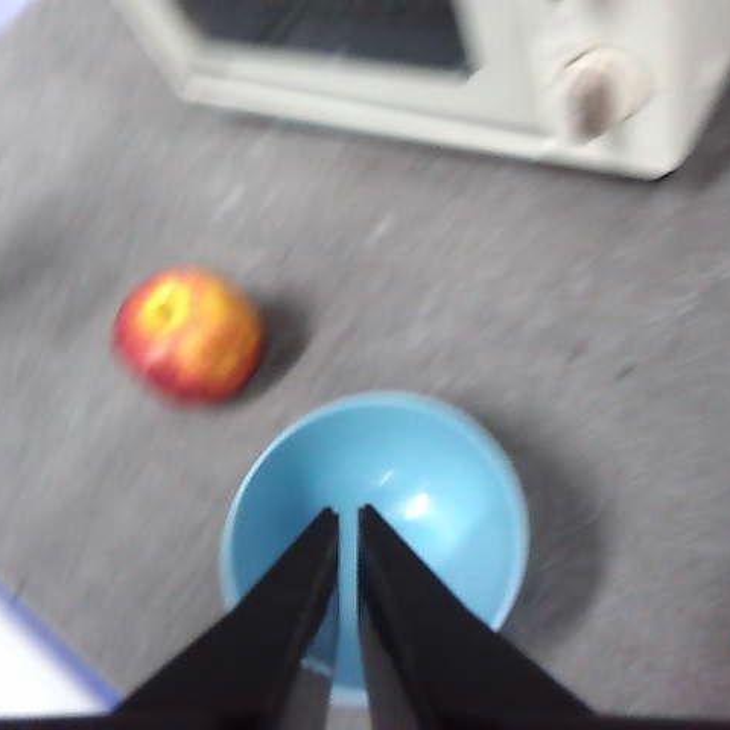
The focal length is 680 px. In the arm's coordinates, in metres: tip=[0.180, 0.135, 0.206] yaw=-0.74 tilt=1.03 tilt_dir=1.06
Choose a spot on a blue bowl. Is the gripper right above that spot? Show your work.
Blue bowl: at (432, 525)
Spot straight below the gripper: (514, 703)
Error right in the image ≈ -0.025 m
Error up in the image ≈ 0.072 m
Image right, in the arm's axes = (cos(yaw), sin(yaw)) = (cos(-0.74), sin(-0.74)) = (0.738, -0.674)
Image up, in the arm's axes = (-sin(yaw), cos(yaw)) = (0.674, 0.738)
Move = error right * image right + error up * image up = -0.025 * (0.738, -0.674) + 0.072 * (0.674, 0.738) = (0.030, 0.070) m
New position = tip + move = (0.180, 0.135) + (0.030, 0.070) = (0.210, 0.205) m
Distance to move = sqrt(0.030^2 + 0.070^2) = 0.076 m
Lined up (within 0.02 m)? 0.076 >= 0.02, so no
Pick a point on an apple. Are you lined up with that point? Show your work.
Apple: at (189, 333)
Spot straight below the gripper: (514, 703)
Error right in the image ≈ -0.130 m
Error up in the image ≈ 0.167 m
Image right, in the arm's axes = (cos(yaw), sin(yaw)) = (cos(-0.74), sin(-0.74)) = (0.738, -0.674)
Image up, in the arm's axes = (-sin(yaw), cos(yaw)) = (0.674, 0.738)
Move = error right * image right + error up * image up = -0.130 * (0.738, -0.674) + 0.167 * (0.674, 0.738) = (0.017, 0.211) m
New position = tip + move = (0.180, 0.135) + (0.017, 0.211) = (0.197, 0.346) m
Distance to move = sqrt(0.017^2 + 0.211^2) = 0.212 m
Lined up (within 0.02 m)? 0.212 >= 0.02, so no
